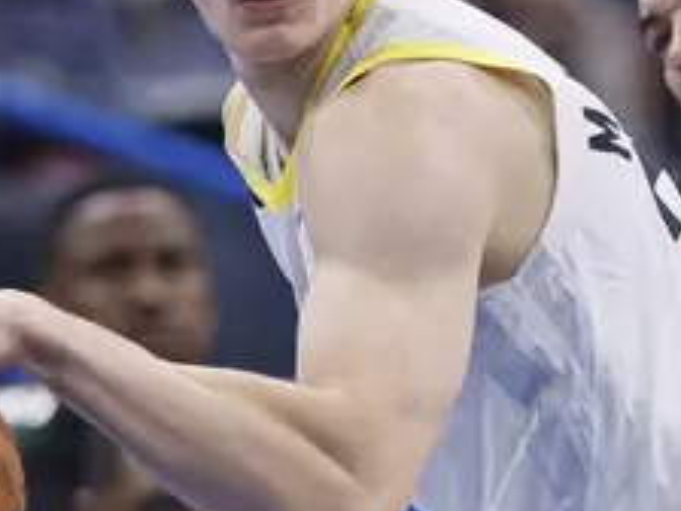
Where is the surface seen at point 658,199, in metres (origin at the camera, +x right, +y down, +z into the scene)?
(0.39, -0.07, 8.60)

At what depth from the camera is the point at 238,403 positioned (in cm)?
730

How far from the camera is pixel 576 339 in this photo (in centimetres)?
826

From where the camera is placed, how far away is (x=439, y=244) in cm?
766

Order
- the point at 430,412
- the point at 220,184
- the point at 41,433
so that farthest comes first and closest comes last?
the point at 220,184
the point at 41,433
the point at 430,412

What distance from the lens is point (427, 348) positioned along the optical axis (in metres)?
7.53

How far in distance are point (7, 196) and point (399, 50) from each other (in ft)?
30.9

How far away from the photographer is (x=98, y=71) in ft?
65.8

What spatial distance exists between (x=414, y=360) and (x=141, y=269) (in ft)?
23.9

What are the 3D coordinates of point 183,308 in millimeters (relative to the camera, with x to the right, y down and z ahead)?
(-330, 112, 14716)

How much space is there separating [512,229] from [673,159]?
1064 centimetres

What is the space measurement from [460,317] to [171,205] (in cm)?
741

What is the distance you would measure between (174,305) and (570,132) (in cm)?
647

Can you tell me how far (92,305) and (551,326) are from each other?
21.4 feet

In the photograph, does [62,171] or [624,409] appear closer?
[624,409]

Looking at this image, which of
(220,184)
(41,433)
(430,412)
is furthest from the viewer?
(220,184)

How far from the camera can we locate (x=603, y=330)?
27.1ft

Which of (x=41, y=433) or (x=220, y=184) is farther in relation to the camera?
(x=220, y=184)

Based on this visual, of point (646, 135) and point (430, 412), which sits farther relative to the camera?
point (646, 135)

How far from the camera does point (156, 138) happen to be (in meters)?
17.6

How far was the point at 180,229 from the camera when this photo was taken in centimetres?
1492

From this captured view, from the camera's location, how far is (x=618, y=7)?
67.8 ft

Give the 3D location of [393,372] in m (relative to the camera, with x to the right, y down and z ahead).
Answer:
(0.06, 0.13, 7.48)
